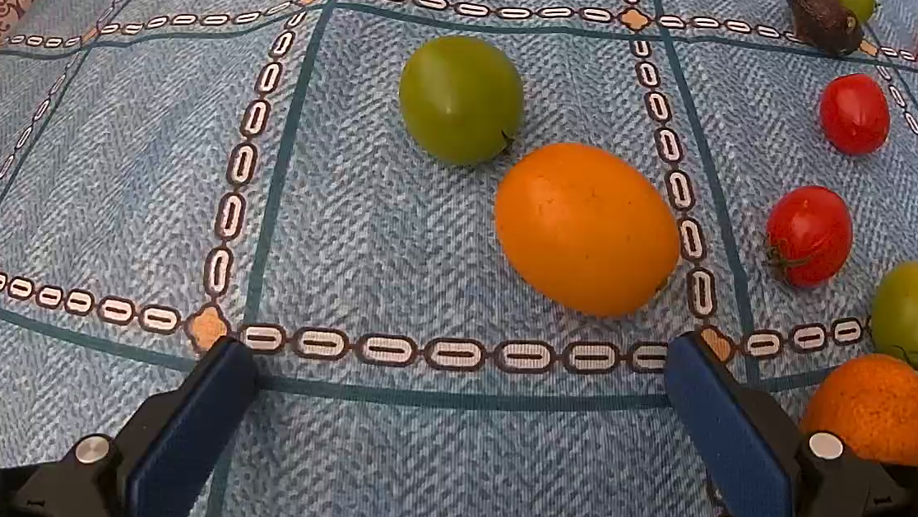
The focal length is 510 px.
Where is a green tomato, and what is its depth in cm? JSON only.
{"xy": [461, 92], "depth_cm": 12.3}
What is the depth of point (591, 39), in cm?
17.4
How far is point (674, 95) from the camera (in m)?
0.157
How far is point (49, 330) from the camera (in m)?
0.111
